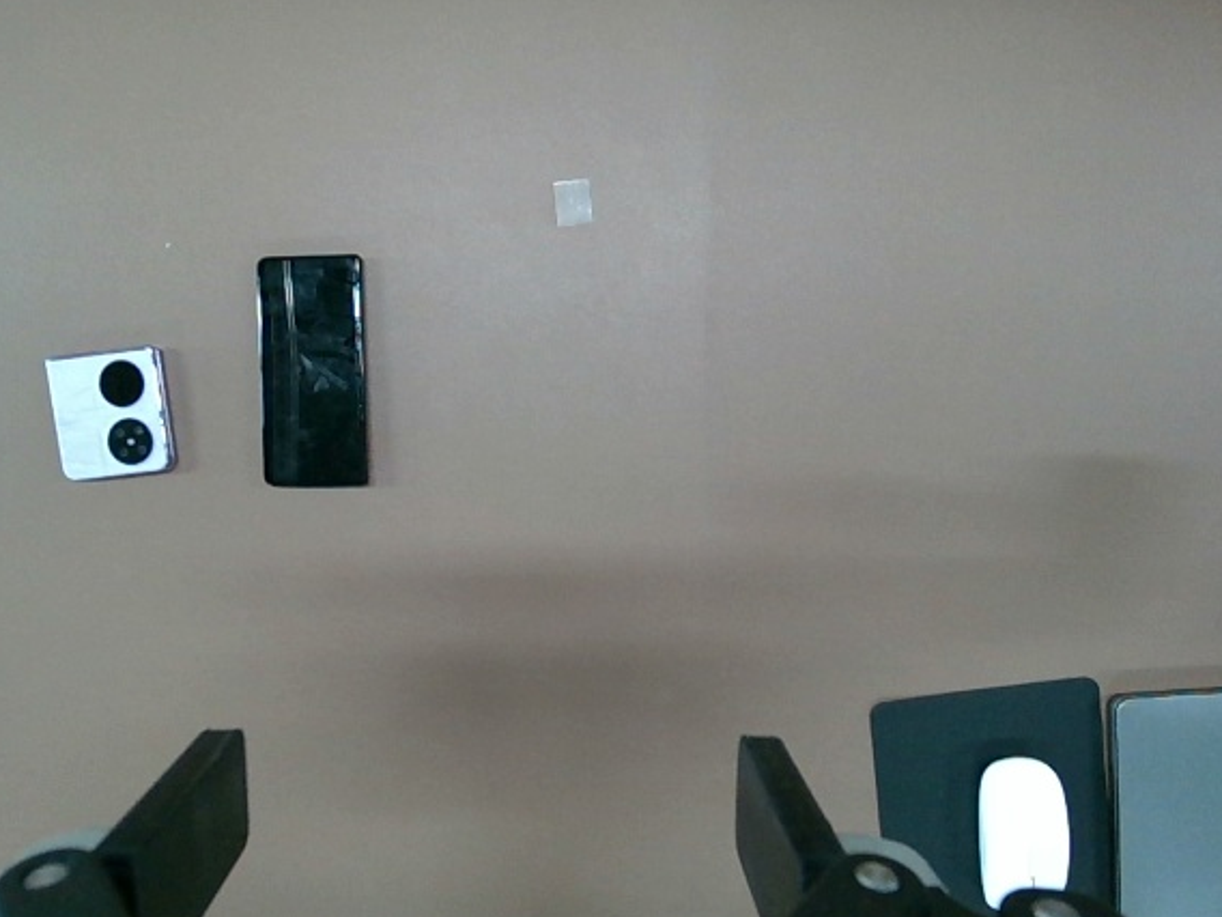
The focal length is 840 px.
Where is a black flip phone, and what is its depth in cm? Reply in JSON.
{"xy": [308, 293], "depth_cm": 56.5}
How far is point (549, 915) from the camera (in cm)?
60.4
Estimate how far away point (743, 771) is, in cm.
14.4
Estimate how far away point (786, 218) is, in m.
0.561
